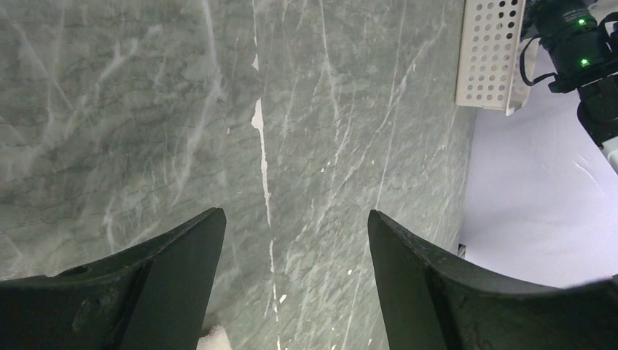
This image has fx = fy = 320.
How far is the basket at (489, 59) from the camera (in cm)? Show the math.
Actual size ≈ 8.1 cm
Edge pixels: (460, 52), (517, 57)
Apparent size = sqrt((517 - 460)^2 + (57 - 52)^2) = 57 px
Distance = focal length * actual size / apparent size = 320 * 8.1 / 57 = 45.5 cm
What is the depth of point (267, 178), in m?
0.243
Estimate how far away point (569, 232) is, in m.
0.658
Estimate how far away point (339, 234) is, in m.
0.336
